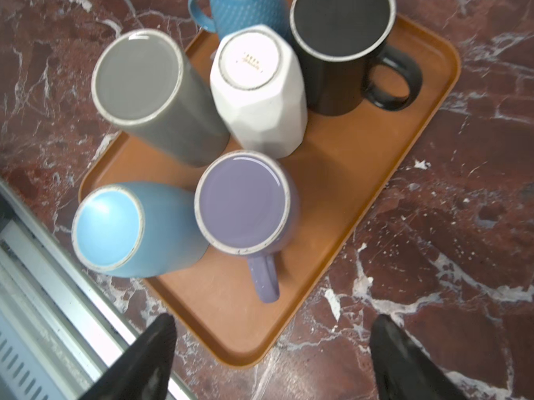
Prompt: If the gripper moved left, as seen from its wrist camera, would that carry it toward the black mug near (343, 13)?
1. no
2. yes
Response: 1

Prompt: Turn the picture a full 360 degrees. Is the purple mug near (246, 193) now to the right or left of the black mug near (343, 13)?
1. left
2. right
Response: 1

